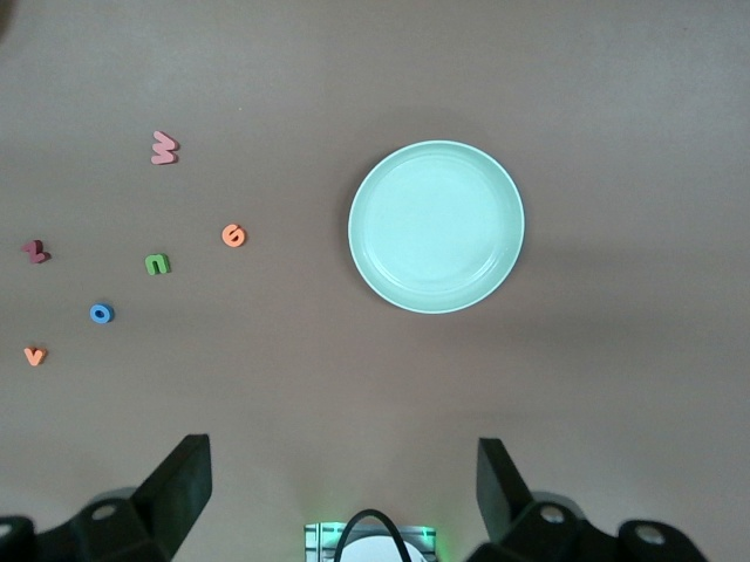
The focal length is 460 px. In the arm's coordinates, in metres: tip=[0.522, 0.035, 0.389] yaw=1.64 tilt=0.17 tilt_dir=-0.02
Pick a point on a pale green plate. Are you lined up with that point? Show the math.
Pale green plate: pixel (437, 226)
Spot straight below the gripper: (369, 242)
Offset right in the image: about 0.079 m
Offset up in the image: about 0.018 m
Image right, in the arm's axes = (cos(yaw), sin(yaw)) = (cos(1.64), sin(1.64)) = (-0.069, 0.998)
Image up, in the arm's axes = (-sin(yaw), cos(yaw)) = (-0.998, -0.069)
Move = offset right * image right + offset up * image up = 0.079 * (-0.069, 0.998) + 0.018 * (-0.998, -0.069) = (-0.023, 0.078) m
Target = tip + move = (0.522, 0.035) + (-0.023, 0.078) = (0.499, 0.113) m
Length of the move = sqrt((-0.023)^2 + 0.078^2) = 0.081 m
Lined up (within 0.02 m)? 0.081 >= 0.02, so no
